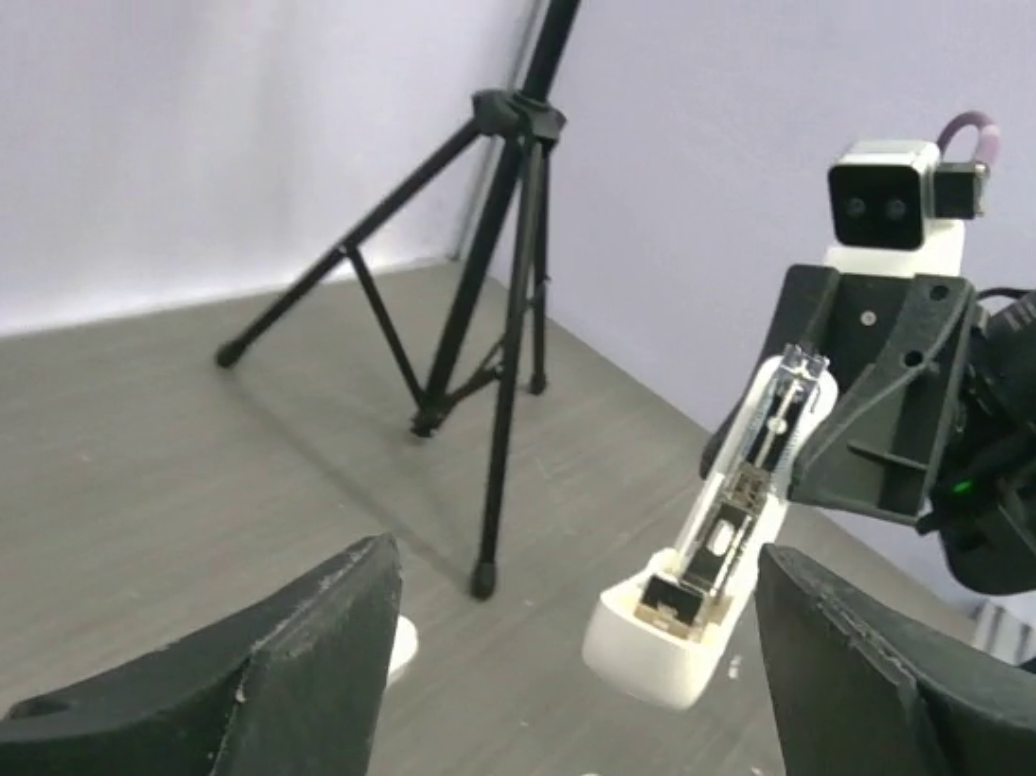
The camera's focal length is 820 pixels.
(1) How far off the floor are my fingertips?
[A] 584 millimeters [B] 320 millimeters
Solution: B
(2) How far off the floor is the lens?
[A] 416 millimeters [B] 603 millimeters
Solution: A
